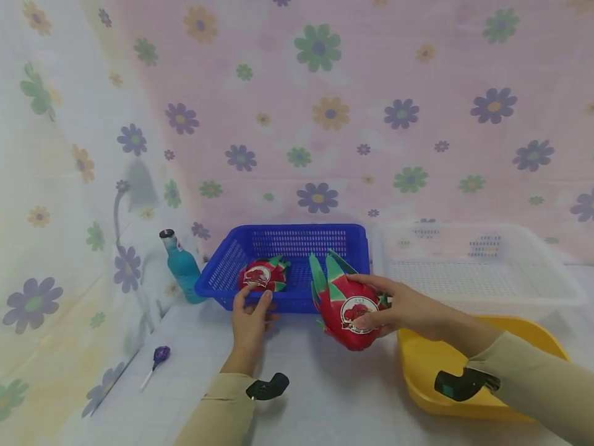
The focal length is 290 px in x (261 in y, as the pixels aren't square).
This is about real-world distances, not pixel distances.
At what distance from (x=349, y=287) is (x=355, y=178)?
11.95 inches

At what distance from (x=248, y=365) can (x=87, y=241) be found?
314mm

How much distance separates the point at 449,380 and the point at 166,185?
634mm

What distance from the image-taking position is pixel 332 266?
493mm

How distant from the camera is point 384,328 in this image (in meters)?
0.436

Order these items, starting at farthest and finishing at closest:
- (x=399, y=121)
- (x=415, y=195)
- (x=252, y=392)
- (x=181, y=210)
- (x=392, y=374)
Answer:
(x=181, y=210)
(x=415, y=195)
(x=399, y=121)
(x=392, y=374)
(x=252, y=392)

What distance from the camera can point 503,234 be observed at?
0.654 m

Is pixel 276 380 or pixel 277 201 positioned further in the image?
pixel 277 201

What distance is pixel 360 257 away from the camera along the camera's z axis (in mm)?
618

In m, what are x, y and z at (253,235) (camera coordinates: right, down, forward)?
(-0.115, 0.038, 0.785)

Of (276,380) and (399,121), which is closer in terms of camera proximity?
(276,380)

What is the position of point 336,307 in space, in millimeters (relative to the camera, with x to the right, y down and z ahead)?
(57, 135, 414)

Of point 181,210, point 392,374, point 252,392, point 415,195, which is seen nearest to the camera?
point 252,392

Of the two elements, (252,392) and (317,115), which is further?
(317,115)

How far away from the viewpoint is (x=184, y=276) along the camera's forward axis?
0.650 m

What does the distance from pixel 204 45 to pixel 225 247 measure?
0.450 metres

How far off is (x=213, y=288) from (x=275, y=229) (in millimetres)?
239

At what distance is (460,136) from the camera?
0.537 metres

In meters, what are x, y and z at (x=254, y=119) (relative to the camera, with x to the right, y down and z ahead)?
(-0.084, -0.228, 0.586)

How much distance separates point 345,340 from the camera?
405 millimetres

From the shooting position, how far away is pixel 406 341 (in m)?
0.492

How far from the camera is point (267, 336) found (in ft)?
1.926

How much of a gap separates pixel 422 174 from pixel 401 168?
49 mm
